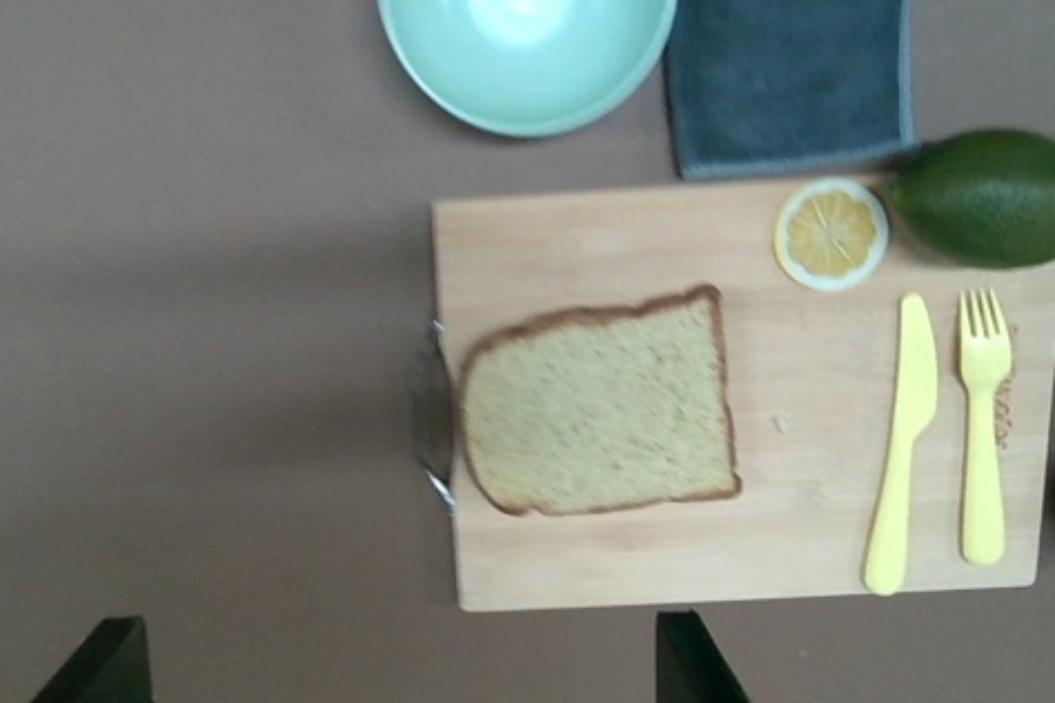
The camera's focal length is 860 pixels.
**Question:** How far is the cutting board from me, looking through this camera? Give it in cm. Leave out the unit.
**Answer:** 46.5

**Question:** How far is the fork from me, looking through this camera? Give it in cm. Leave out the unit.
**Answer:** 45.5

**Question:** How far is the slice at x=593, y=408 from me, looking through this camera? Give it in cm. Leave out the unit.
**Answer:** 45.7

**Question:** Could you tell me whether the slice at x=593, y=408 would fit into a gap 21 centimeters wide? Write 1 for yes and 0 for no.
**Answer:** 1

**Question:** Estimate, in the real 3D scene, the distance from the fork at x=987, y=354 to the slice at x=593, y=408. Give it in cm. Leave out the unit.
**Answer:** 21.2

